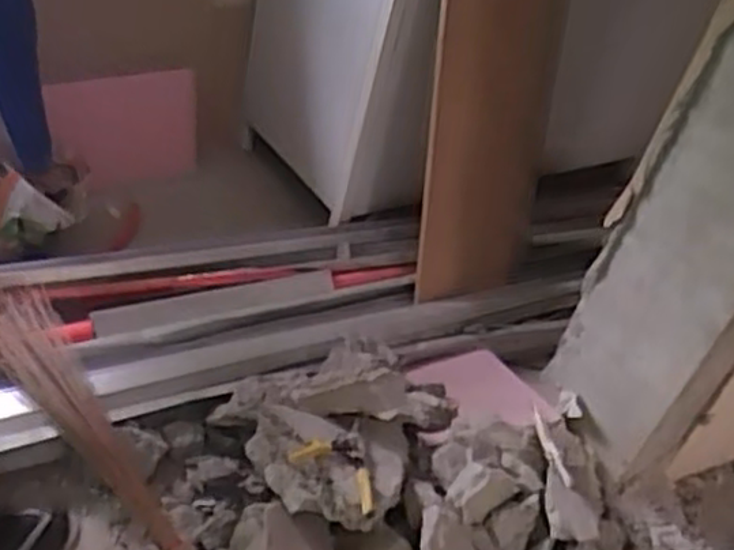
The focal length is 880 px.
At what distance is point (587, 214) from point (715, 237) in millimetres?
967

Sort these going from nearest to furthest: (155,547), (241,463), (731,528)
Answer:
1. (155,547)
2. (241,463)
3. (731,528)

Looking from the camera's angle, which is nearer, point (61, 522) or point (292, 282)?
point (61, 522)

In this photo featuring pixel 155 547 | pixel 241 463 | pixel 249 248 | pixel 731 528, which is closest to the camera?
pixel 155 547

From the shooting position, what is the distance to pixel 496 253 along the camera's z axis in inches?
93.77

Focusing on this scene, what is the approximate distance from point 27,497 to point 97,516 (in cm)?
13.2

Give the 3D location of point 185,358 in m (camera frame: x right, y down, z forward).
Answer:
(-0.379, 0.175, 1.795)

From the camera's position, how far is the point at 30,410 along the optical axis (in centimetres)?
155.6

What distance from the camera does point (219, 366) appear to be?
1.805 meters

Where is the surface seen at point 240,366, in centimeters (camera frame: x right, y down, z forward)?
(-26.7, 19.3, 181.5)

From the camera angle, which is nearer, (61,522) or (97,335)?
(61,522)

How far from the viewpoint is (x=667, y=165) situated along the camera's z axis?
1639 mm

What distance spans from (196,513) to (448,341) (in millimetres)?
752

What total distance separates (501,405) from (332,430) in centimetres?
39.5

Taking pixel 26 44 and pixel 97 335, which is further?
pixel 97 335

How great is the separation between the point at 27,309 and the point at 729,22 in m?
1.370

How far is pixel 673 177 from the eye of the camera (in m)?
1.648

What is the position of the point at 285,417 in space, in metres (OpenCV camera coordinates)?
(-0.153, 0.262, 1.600)

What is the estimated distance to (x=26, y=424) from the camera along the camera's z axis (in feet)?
5.040

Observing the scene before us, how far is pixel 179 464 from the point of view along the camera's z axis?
165.7 centimetres

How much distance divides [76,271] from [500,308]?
1012 millimetres

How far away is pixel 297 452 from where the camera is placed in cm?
148.5

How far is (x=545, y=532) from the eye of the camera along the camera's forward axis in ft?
5.361
